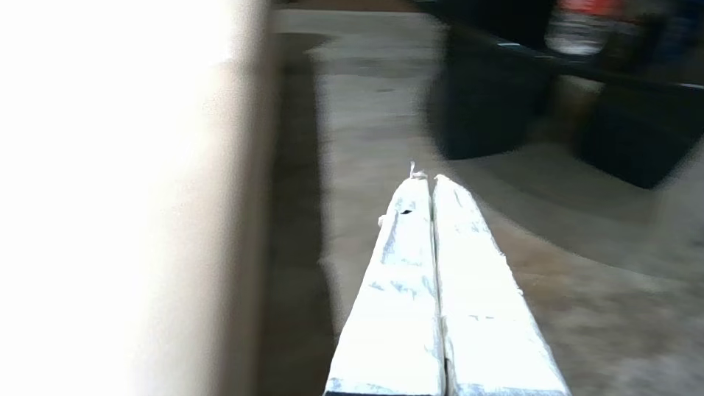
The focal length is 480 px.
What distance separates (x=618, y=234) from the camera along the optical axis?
3.325ft

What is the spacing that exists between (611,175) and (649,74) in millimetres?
555

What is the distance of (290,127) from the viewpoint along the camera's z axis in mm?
1265

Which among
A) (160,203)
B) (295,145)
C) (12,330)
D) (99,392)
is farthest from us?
(295,145)

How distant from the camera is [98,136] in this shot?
508 millimetres

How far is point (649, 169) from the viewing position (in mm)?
1102

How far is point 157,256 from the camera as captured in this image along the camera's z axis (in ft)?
1.292

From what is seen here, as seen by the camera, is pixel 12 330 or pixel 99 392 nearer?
pixel 99 392

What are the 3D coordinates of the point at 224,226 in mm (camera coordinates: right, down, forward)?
(-114, 26, 436)

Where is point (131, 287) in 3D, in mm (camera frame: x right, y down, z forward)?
(-167, 68, 370)

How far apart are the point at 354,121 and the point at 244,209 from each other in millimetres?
846

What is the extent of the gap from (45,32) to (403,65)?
104.2 centimetres

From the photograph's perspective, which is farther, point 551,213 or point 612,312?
point 551,213

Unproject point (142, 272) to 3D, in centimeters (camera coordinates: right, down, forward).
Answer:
(-16.3, 5.9, 38.0)

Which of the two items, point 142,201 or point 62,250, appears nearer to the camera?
point 62,250

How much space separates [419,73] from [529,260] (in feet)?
2.554

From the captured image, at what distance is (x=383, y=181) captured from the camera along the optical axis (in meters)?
1.116

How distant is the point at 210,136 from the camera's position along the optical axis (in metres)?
0.524

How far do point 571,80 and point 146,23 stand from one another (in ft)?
4.189

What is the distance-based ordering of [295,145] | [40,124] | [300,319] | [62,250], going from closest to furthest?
1. [62,250]
2. [40,124]
3. [300,319]
4. [295,145]

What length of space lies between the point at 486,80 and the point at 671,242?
21.47 inches

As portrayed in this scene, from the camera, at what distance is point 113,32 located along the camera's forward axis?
0.709 metres

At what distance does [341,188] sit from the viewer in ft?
3.597
